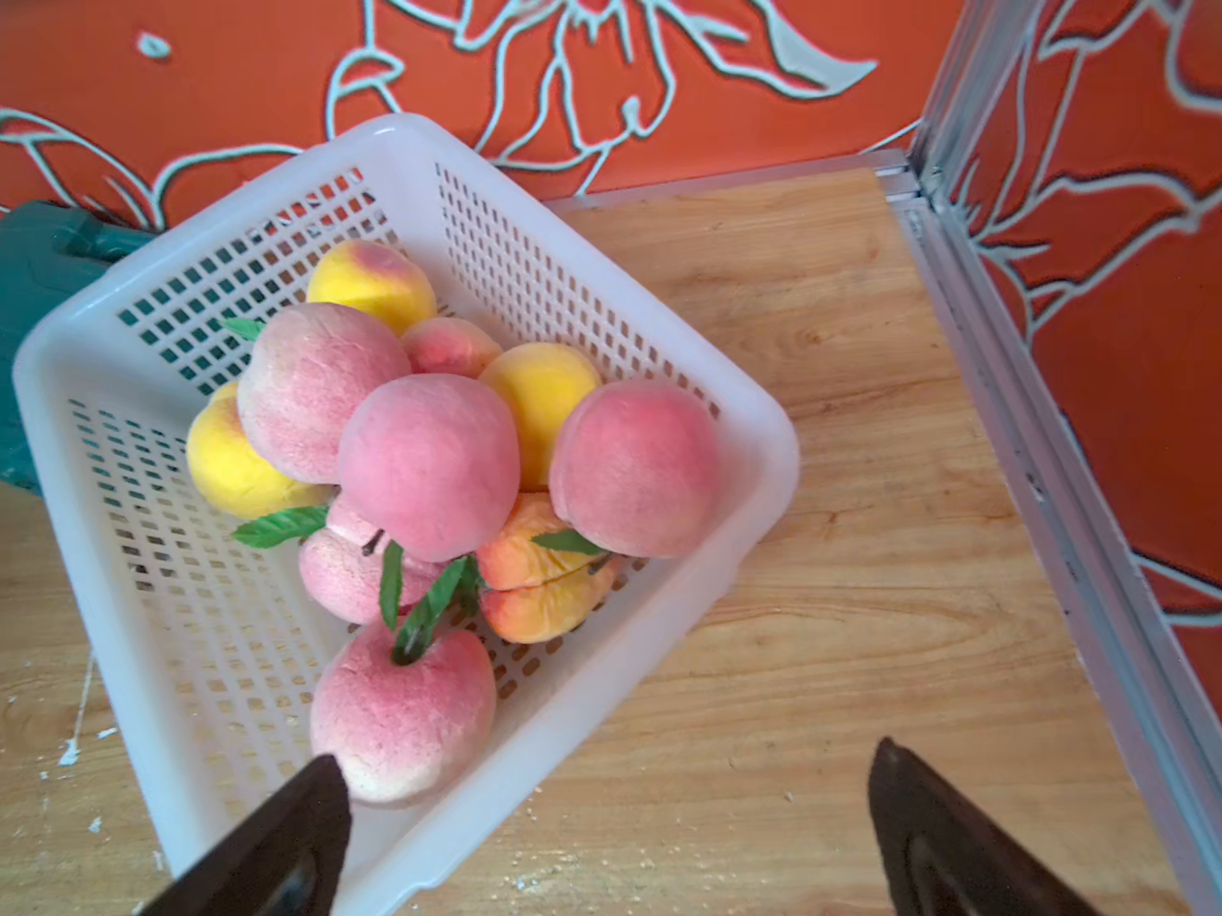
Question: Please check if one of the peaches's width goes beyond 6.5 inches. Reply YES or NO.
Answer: NO

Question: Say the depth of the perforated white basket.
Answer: The camera is 13.6 inches from the perforated white basket.

